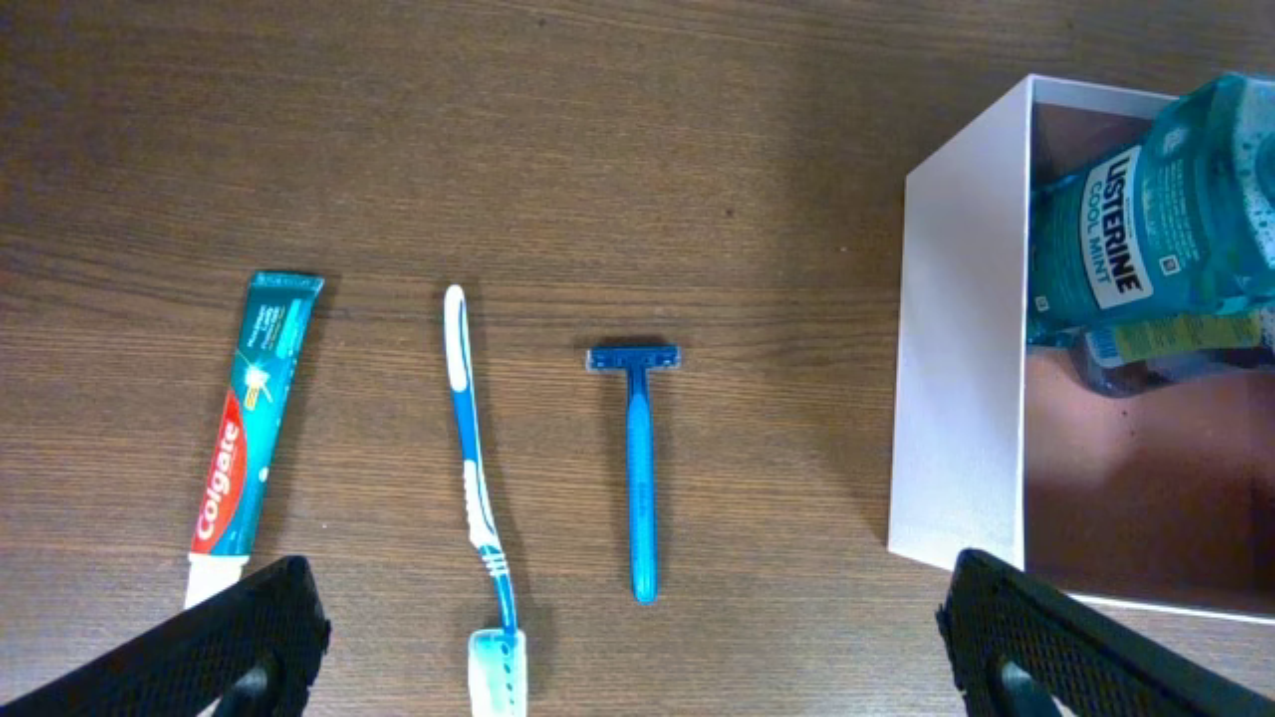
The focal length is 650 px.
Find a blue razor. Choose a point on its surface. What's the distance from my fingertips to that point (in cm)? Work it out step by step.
Where the fingertips would meet: pixel (632, 589), depth ≈ 9.5 cm
Blue razor: pixel (634, 359), depth ≈ 29.6 cm
Forward = object depth - fingertip depth = 29.6 - 9.5 = 20.1 cm
Right of the fingertips ≈ -0.1 cm
Down from the fingertips ≈ -3.4 cm
Total distance = √(forward² + right² + down²) = √(20.1² + (-0.1)² + (-3.4)²) = 20.4 cm
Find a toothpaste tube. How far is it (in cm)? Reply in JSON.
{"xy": [281, 291], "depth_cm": 28.7}
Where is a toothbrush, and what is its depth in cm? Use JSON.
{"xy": [499, 646], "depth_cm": 27.2}
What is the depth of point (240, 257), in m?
0.30
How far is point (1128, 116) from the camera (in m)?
0.25
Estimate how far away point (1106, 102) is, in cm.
24.6
